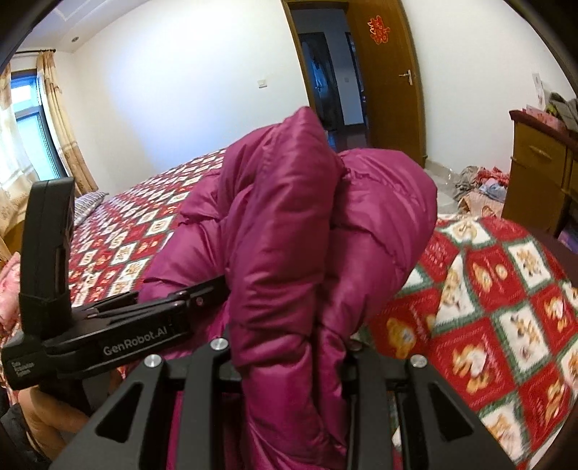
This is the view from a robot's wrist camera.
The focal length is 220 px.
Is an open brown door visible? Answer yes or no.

yes

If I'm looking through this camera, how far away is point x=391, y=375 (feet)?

0.2 ft

